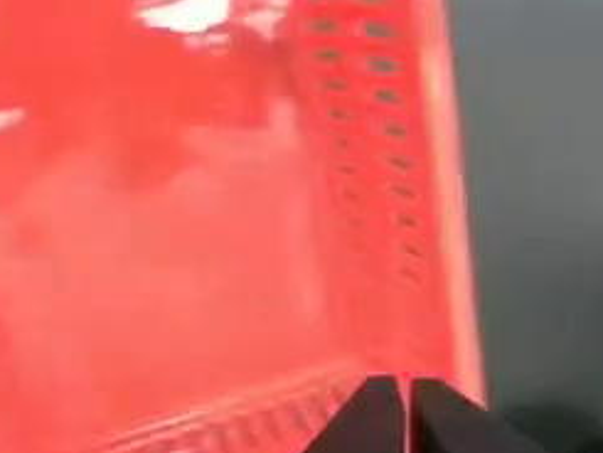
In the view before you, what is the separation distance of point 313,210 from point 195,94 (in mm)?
42

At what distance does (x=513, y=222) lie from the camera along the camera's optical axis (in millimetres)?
235

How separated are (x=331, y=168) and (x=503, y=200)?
5.9cm

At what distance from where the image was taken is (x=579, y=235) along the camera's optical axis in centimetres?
24.2

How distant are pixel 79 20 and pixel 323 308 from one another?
9.5 centimetres

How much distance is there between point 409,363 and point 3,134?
0.109 meters

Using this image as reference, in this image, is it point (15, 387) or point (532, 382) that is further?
point (532, 382)

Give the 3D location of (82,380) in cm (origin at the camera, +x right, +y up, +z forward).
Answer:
(-5.6, -4.0, 20.5)

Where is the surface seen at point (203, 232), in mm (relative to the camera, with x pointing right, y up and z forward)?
(-25, -2, 203)

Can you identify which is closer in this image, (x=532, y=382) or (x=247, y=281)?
(x=247, y=281)

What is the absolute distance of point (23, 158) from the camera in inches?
7.35

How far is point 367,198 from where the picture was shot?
19.2 cm

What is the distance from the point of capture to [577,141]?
231 millimetres

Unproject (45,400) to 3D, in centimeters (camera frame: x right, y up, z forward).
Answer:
(-6.6, -4.5, 20.5)

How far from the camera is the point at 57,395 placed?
0.674ft

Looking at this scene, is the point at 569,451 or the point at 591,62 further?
the point at 569,451

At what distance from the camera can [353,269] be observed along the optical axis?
208mm

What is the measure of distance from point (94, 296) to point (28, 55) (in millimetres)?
59

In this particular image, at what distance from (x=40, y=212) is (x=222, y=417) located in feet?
0.234

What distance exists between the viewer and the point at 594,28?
0.723 feet

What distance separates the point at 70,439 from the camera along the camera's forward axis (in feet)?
0.686
